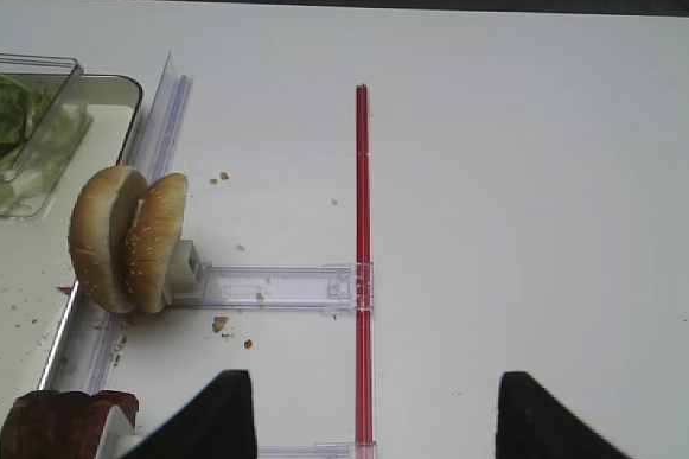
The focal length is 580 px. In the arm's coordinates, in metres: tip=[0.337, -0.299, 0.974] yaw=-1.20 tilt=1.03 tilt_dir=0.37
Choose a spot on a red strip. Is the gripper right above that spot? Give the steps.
Red strip: at (363, 287)
Where the gripper would land: below the picture
Offset right in the picture: about -0.005 m
Offset up in the picture: about 0.184 m
Picture right, in the arm's axes = (cos(yaw), sin(yaw)) = (cos(-1.20), sin(-1.20)) = (0.362, -0.932)
Picture up, in the arm's axes = (-sin(yaw), cos(yaw)) = (0.932, 0.362)
Move = offset right * picture right + offset up * picture up = -0.005 * (0.362, -0.932) + 0.184 * (0.932, 0.362) = (0.170, 0.071) m
Goal = tip + move = (0.337, -0.299) + (0.170, 0.071) = (0.507, -0.228) m
Distance to move = sqrt(0.170^2 + 0.071^2) = 0.184 m
Lined up (within 0.02 m)? 0.184 >= 0.02, so no
